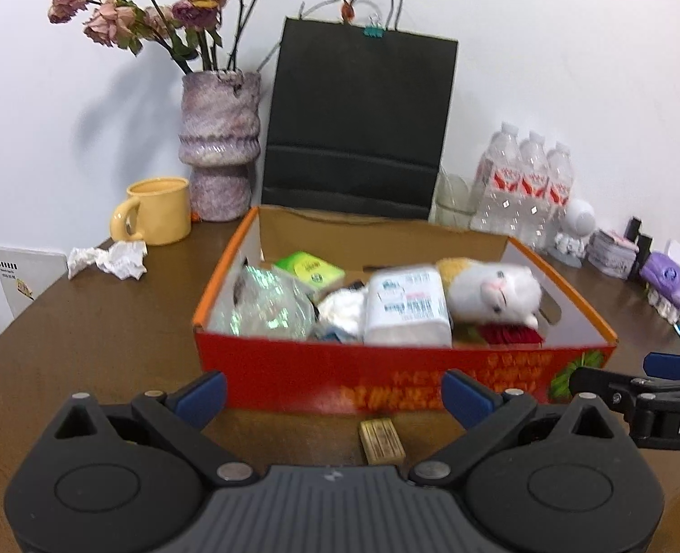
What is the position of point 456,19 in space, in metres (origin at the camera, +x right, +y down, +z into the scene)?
(0.206, -0.457, 0.443)

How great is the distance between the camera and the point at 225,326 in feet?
0.74

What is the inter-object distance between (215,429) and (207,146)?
402 millimetres

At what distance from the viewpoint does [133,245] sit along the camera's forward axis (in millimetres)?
380

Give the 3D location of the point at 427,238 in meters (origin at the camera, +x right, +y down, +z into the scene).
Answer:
(0.107, -0.047, 0.406)

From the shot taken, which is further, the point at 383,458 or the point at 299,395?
the point at 299,395

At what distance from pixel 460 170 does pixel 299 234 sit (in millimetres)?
365

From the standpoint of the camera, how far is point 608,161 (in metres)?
0.54

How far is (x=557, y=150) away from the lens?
1.720 ft

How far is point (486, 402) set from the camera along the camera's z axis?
3.97 inches

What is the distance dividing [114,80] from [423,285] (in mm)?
707

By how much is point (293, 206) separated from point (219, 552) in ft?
1.60

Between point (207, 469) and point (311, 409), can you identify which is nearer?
point (207, 469)

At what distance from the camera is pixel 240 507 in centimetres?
4.6

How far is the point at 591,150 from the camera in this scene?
1.752ft

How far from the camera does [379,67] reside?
412 millimetres

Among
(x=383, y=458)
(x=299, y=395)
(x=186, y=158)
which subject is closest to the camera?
(x=383, y=458)
